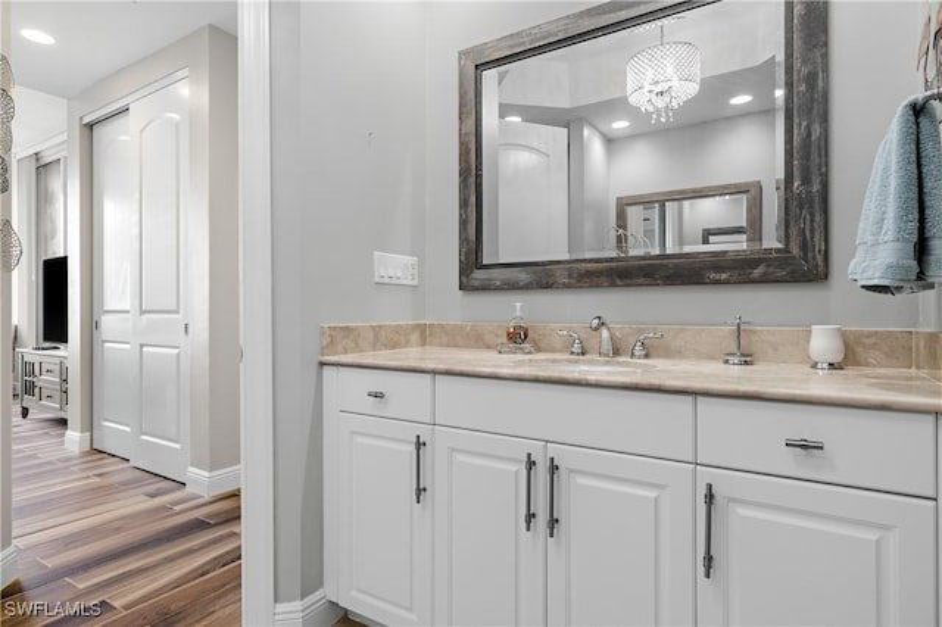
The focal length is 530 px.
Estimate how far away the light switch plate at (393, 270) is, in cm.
197.7
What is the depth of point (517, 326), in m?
1.868
